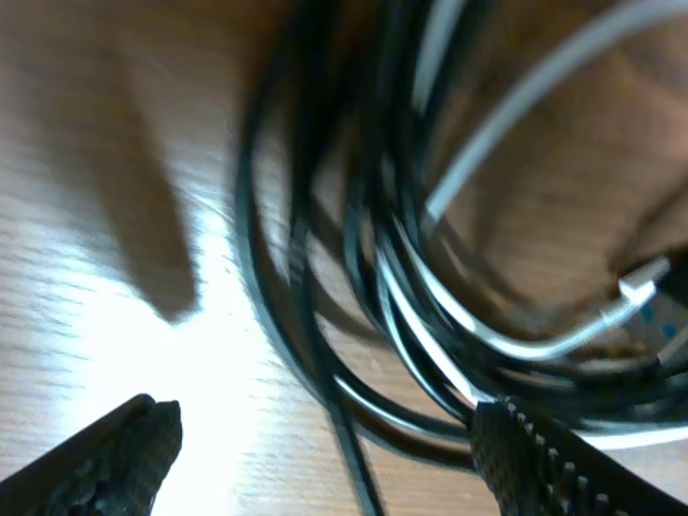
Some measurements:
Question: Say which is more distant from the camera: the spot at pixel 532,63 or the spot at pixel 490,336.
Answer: The spot at pixel 490,336 is the more distant one.

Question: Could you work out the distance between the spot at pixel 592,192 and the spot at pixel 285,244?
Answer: Approximately 7.3 cm.

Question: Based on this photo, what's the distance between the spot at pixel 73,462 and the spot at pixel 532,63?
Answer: Around 10.6 cm, point to point.

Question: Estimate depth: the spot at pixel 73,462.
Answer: Maybe 6.5 cm.

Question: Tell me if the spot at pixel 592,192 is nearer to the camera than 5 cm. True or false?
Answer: False

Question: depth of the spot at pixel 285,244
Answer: Maybe 10.2 cm.

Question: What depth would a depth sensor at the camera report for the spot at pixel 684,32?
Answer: About 9.6 cm from the camera.

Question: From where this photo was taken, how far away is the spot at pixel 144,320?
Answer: Depth: 10.5 cm.

